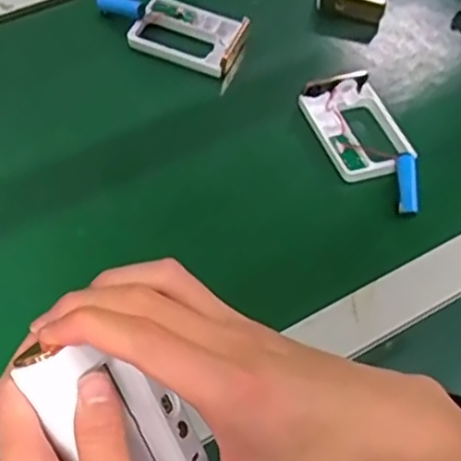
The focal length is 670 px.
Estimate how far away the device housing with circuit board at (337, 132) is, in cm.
56.9
